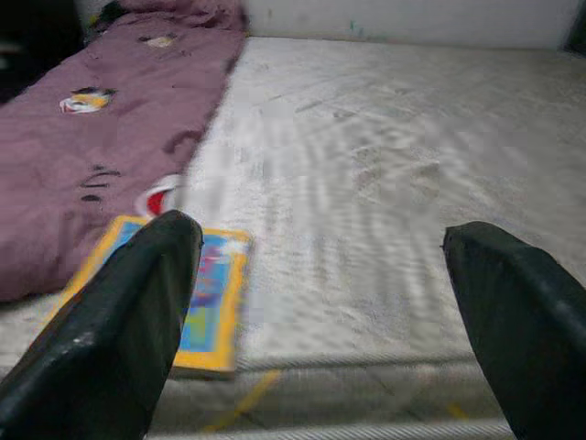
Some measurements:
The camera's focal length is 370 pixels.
Next, the distance between pixel (98, 284) and pixel (453, 211).
[a] 54 centimetres [b] 28 centimetres [c] 205 centimetres [d] 106 centimetres
[a]
Next, the distance between pixel (242, 199) and pixel (329, 194).
[a] 13 centimetres [b] 101 centimetres [c] 51 centimetres [d] 26 centimetres
[a]
Next, the distance between pixel (531, 278) and pixel (158, 360).
[a] 7 centimetres [b] 12 centimetres
[a]
Estimate the depth separation of pixel (242, 199) relative to pixel (158, 360).
[a] 46 centimetres [b] 82 centimetres
[a]
